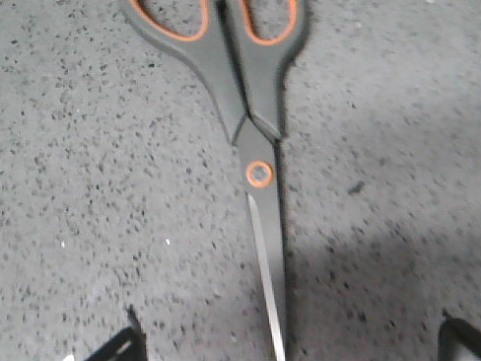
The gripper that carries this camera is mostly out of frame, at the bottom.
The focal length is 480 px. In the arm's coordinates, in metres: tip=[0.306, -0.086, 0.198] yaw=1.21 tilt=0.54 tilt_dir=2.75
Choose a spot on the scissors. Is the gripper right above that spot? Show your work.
Scissors: pixel (241, 66)
Spot straight below the gripper: (292, 339)
Offset right in the picture ≈ -0.019 m
Offset up in the picture ≈ 0.115 m
Picture right, in the arm's axes = (cos(yaw), sin(yaw)) = (cos(1.21), sin(1.21)) = (0.353, 0.936)
Picture up, in the arm's axes = (-sin(yaw), cos(yaw)) = (-0.936, 0.353)
Move = offset right · picture right + offset up · picture up = -0.019 · (0.353, 0.936) + 0.115 · (-0.936, 0.353) = (-0.114, 0.023) m
New position = tip + move = (0.306, -0.086) + (-0.114, 0.023) = (0.192, -0.063) m
Distance to move = √((-0.114)² + 0.023²) = 0.116 m
Lined up (within 0.02 m)? 0.116 ≥ 0.02, so no
